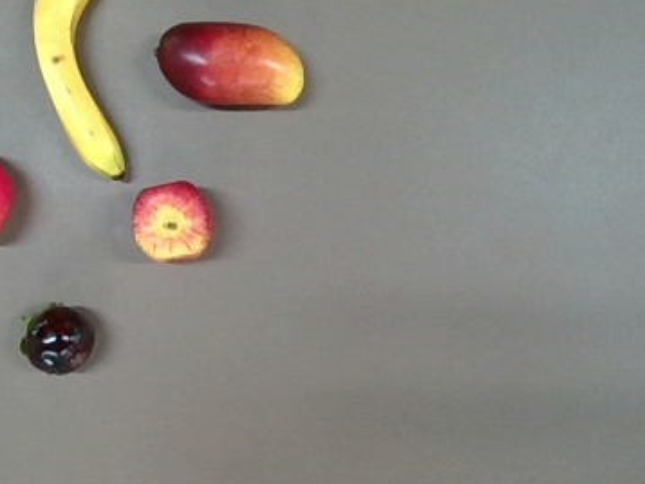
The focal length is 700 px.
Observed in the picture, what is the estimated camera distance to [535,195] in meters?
0.656

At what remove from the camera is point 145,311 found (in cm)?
62.7

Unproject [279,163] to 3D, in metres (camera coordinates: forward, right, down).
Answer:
(0.633, -0.040, -0.069)

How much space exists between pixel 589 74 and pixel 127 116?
404mm

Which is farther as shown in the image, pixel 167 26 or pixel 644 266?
pixel 644 266

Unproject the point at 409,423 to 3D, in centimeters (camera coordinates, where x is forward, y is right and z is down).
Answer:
(65.5, 8.0, 17.0)

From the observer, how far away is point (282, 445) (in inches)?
25.37

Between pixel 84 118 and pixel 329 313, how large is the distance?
0.897 ft

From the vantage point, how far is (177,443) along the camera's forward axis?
2.082 feet

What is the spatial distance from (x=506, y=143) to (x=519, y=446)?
279 mm

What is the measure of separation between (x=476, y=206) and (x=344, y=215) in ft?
0.385

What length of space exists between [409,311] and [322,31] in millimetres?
258

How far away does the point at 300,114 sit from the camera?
24.91 inches

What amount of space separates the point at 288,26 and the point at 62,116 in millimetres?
208

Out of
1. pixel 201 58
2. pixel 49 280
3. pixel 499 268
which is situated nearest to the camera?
pixel 201 58

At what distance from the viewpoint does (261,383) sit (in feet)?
2.099

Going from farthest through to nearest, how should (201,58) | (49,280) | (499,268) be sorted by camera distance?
(499,268)
(49,280)
(201,58)

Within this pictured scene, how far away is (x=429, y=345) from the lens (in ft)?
2.143

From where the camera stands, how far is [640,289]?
0.669m

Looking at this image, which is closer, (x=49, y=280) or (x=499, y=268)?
(x=49, y=280)

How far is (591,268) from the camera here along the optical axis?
66.4 centimetres

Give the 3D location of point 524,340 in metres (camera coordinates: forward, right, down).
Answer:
(0.661, 0.183, 0.091)

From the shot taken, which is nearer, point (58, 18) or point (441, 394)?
point (58, 18)
